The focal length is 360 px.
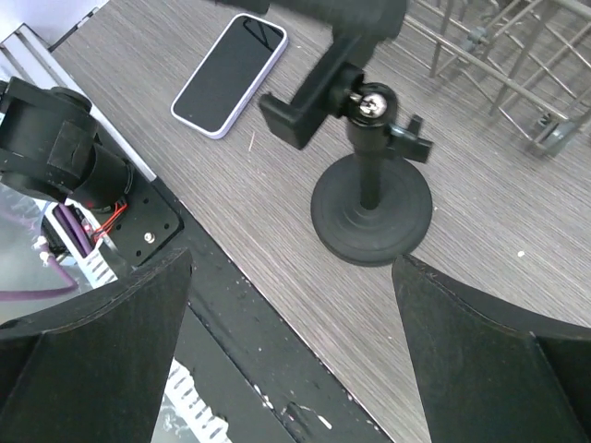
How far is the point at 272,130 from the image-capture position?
186 millimetres

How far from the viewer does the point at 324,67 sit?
17.3 cm

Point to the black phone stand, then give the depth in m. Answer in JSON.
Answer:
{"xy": [371, 218], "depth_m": 0.324}

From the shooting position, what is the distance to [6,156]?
0.852ft

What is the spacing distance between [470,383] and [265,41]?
0.412m

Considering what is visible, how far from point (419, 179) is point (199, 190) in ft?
0.735

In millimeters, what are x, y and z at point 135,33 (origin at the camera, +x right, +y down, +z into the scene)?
(-210, -243, 464)

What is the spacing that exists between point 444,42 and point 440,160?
110 mm

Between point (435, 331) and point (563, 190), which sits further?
point (563, 190)

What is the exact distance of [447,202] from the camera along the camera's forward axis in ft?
1.093

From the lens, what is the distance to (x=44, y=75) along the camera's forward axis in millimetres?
474

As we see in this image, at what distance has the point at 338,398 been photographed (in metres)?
0.308

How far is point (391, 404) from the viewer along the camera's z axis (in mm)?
299

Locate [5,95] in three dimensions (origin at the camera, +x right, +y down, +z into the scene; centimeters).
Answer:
(-21.2, -9.1, 26.0)

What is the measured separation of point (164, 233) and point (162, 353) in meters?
0.269

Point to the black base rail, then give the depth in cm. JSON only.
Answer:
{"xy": [231, 351], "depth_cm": 33.5}

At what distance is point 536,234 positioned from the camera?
0.311 m

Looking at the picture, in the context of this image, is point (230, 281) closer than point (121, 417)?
No

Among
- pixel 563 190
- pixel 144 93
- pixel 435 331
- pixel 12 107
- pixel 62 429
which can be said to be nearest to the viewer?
pixel 62 429
